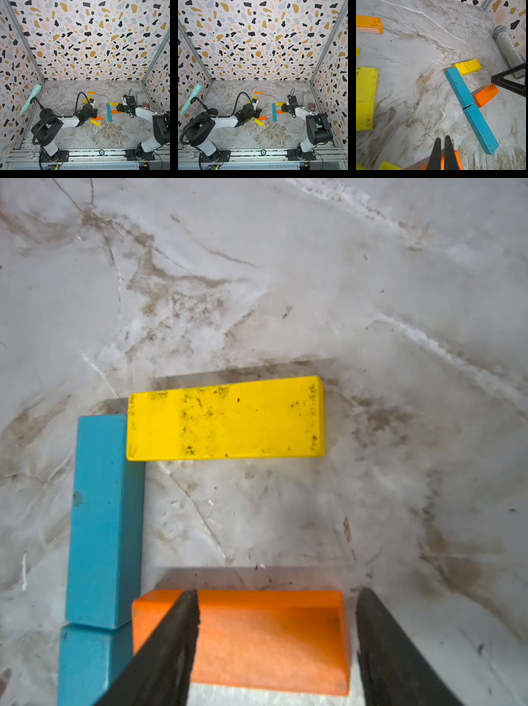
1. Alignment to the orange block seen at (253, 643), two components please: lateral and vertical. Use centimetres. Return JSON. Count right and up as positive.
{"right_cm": -1.0, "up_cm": -2.8}
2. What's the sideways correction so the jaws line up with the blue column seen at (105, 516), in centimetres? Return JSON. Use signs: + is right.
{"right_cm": -7.9}
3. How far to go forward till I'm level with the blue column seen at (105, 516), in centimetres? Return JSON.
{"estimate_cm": 4.3}
